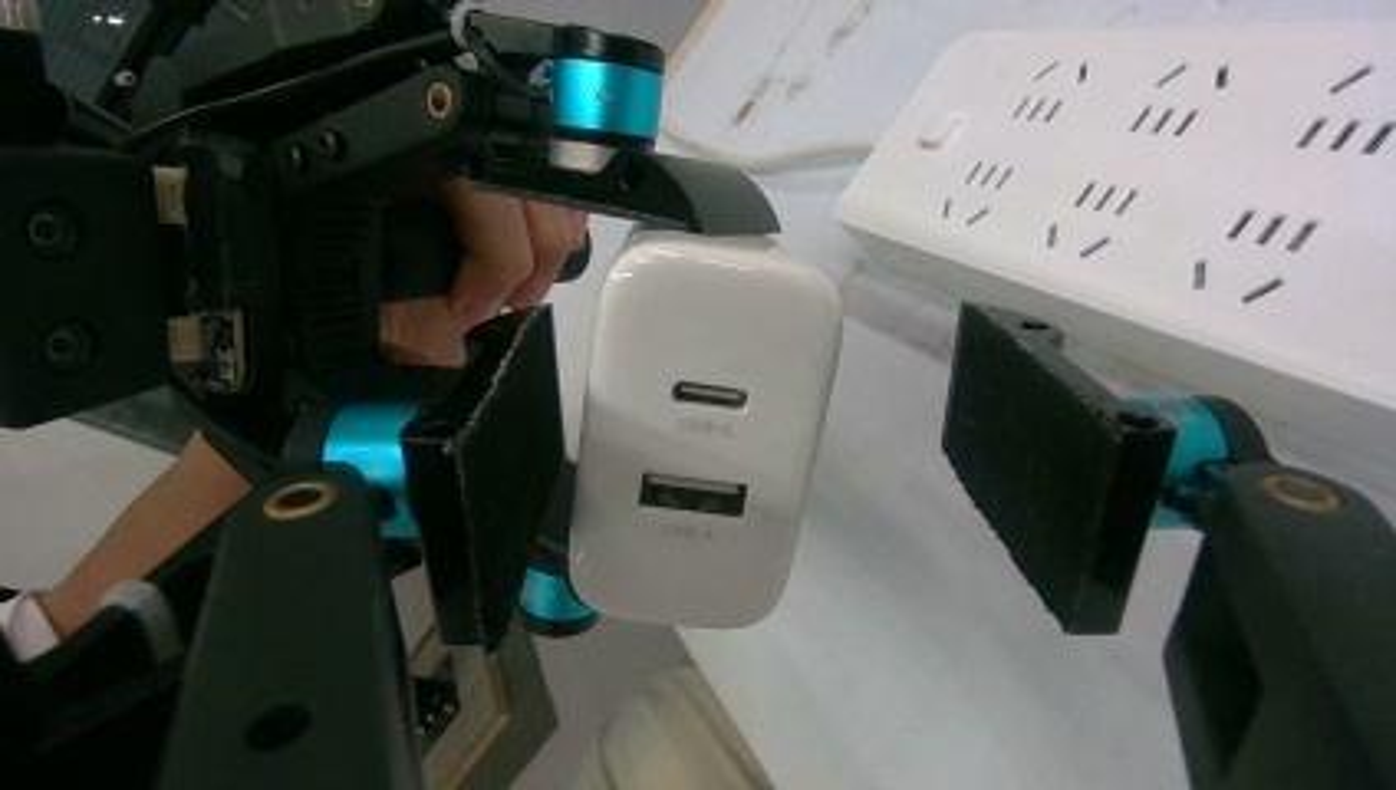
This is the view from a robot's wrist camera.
The distance from the power strip located at (x=1154, y=182) to the charger located at (x=709, y=429) is 17 centimetres.
To grasp the charger located at (x=709, y=429), the gripper must open about 3 centimetres.
Judging from the image, the charger located at (x=709, y=429) is about 5 centimetres long.
In the comparison between the charger located at (x=709, y=429) and the power strip located at (x=1154, y=182), the closer to the camera is the charger.
